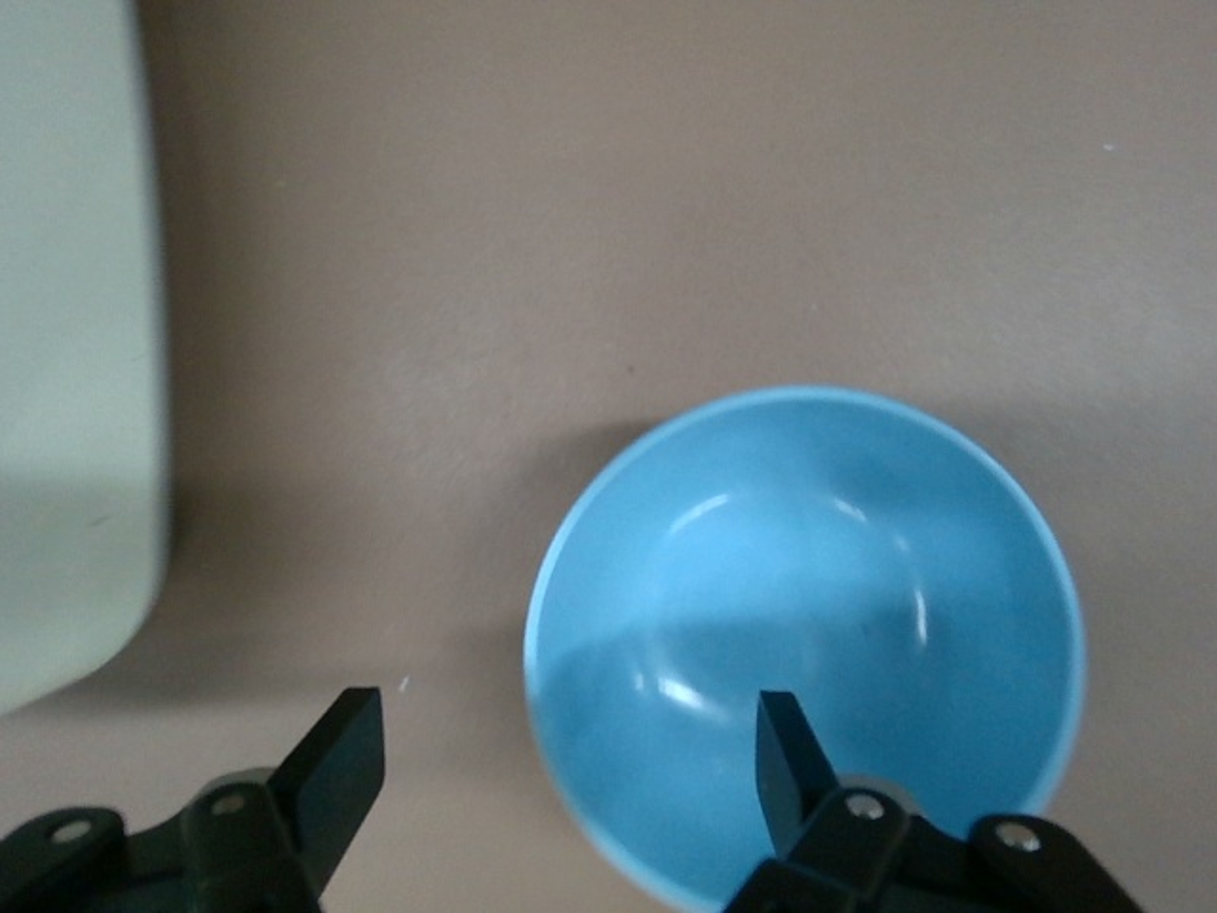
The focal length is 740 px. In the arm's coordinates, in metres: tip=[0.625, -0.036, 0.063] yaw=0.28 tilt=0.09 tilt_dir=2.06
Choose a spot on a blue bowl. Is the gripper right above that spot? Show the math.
Blue bowl: pixel (818, 543)
Spot straight below the gripper: (579, 694)
Gap right in the picture ≈ 0.072 m
Gap up in the picture ≈ 0.038 m
Picture right, in the arm's axes = (cos(yaw), sin(yaw)) = (cos(0.28), sin(0.28)) = (0.961, 0.276)
Picture up, in the arm's axes = (-sin(yaw), cos(yaw)) = (-0.276, 0.961)
Move = gap right × picture right + gap up × picture up = 0.072 × (0.961, 0.276) + 0.038 × (-0.276, 0.961) = (0.059, 0.056) m
New position = tip + move = (0.625, -0.036) + (0.059, 0.056) = (0.684, 0.020) m
Distance to move = √(0.059² + 0.056²) = 0.081 m
Lined up (within 0.02 m)? 0.081 ≥ 0.02, so no
